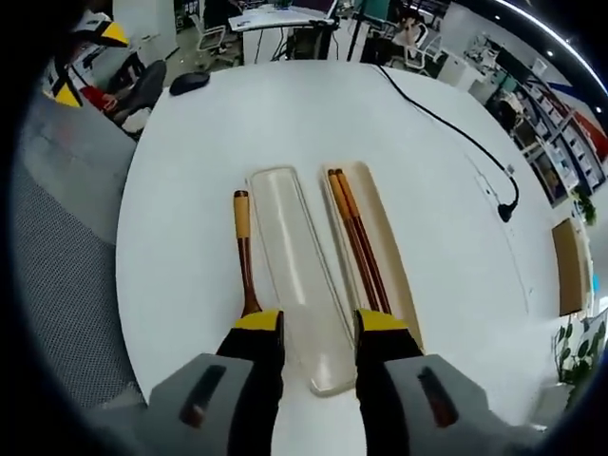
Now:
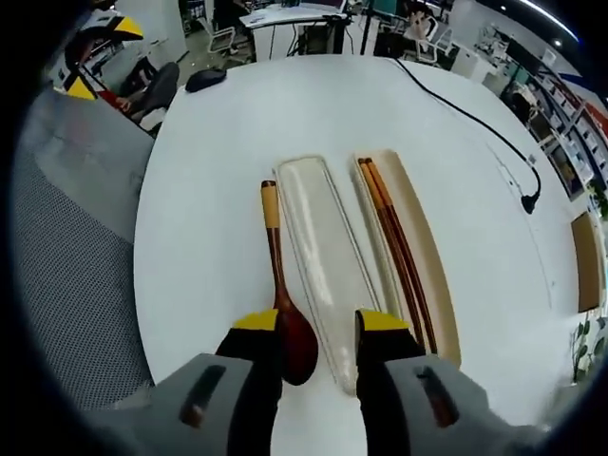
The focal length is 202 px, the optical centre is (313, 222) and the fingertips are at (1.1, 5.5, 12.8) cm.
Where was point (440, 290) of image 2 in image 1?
[404, 298]
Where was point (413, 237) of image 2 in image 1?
[379, 247]
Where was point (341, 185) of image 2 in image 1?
[310, 196]
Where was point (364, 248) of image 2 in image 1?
[330, 258]
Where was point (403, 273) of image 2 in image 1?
[367, 281]
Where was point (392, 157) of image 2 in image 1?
[363, 169]
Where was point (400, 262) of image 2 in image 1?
[365, 271]
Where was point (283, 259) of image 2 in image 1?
[253, 267]
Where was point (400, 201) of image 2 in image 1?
[368, 212]
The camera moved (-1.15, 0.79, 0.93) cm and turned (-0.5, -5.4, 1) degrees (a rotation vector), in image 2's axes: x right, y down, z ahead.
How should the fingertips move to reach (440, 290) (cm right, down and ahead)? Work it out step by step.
Match in image 1: (404, 298)
Lens distortion: too large to triangulate
Depth ≈ 14.0 cm
Right of the camera ≈ 10.8 cm
Down from the camera ≈ 5.8 cm
From the fingertips = (right, down, depth) - fingertips = (10.8, 5.8, 14.0) - (1.1, 5.5, 12.8) = (9.7, 0.3, 1.2) cm
If I closed now, would that point be between the fingertips? no
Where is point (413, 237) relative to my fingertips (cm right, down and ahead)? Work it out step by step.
Match in image 1: (379, 247)
Lens distortion: too large to triangulate
Depth ≈ 16.8 cm
Right of the camera ≈ 9.2 cm
Down from the camera ≈ 1.3 cm
From the fingertips = (right, down, depth) - fingertips = (9.2, 1.3, 16.8) - (1.1, 5.5, 12.8) = (8.1, -4.2, 4.0) cm
If I closed now, would that point be between the fingertips? no
